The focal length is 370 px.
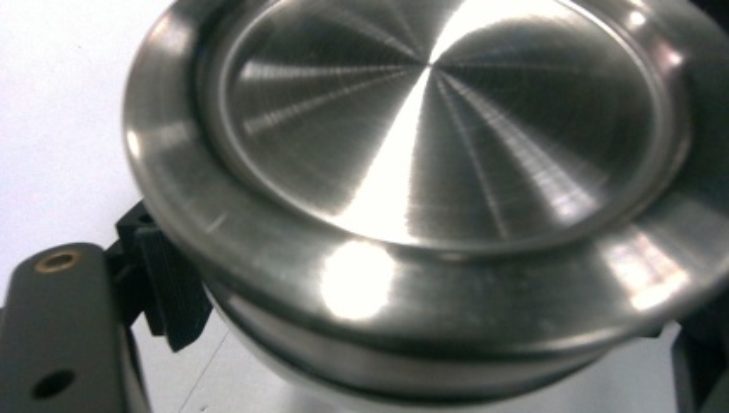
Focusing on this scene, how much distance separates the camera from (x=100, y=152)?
21.8cm

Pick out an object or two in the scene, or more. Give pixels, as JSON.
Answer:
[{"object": "lid", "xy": [430, 172]}]

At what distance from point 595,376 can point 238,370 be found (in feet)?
0.54

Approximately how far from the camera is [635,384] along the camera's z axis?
0.17 meters

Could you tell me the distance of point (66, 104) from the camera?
235mm

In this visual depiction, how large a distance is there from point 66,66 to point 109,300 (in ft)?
0.89

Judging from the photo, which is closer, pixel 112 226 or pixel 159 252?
pixel 159 252

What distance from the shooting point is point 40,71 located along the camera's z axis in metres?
0.25

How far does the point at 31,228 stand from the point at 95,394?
7.83 inches

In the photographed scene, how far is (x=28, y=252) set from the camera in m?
0.19

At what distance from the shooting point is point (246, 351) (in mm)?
169

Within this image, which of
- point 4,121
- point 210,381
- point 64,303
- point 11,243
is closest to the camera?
point 64,303

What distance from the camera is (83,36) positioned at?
267 millimetres

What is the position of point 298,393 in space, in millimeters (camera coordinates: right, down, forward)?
(-29, 81, 162)

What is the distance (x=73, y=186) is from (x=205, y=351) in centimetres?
12.4

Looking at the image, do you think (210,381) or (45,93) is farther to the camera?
(45,93)

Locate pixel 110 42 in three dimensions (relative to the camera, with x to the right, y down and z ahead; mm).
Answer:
(-183, -118, 266)

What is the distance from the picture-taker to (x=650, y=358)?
177mm
